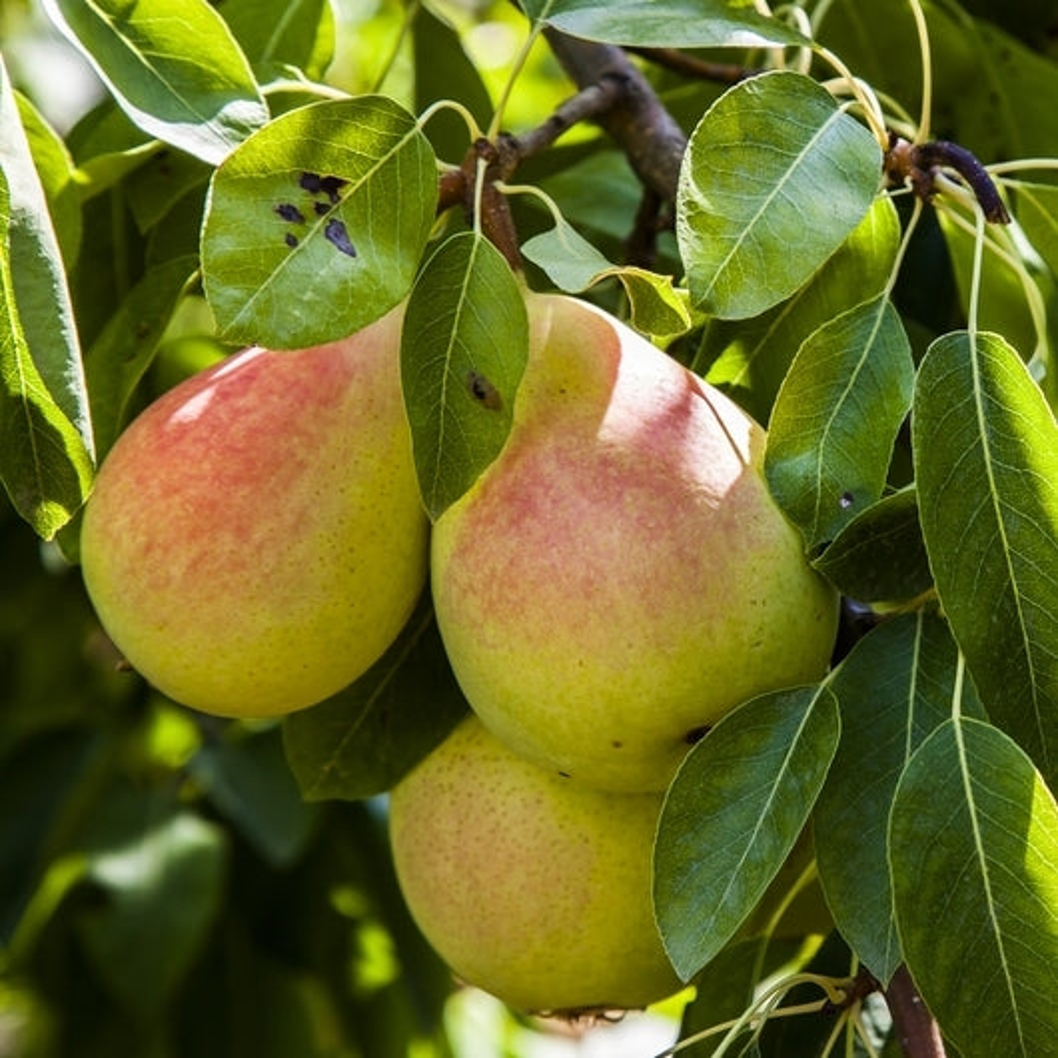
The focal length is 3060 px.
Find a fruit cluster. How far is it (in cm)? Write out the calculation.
Location: (520, 599)
Edge pixels: (148, 408), (687, 749)
Span in pixels = sqrt((687 - 148)^2 + (749 - 408)^2) = 638 px
Physical span: about 12.0 cm
Depth = focal length * physical span / span in pixels = 3060 * 12.0 / 638 = 57.6 cm
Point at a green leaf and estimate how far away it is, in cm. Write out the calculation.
Location: (873, 769)
Edge pixels: (853, 949), (909, 617)
Span in pixels = sqrt((909 - 853)^2 + (949 - 617)^2) = 337 px
Physical span: about 6.1 cm
Depth = focal length * physical span / span in pixels = 3060 * 6.1 / 337 = 55.4 cm
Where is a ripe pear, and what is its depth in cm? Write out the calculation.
Location: (623, 561)
Edge pixels: (599, 310), (639, 789)
Span in pixels = sqrt((639 - 599)^2 + (789 - 310)^2) = 481 px
Physical span: about 8.7 cm
Depth = focal length * physical span / span in pixels = 3060 * 8.7 / 481 = 55.3 cm
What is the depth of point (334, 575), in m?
0.574
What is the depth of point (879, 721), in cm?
55.9
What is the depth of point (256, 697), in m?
0.585
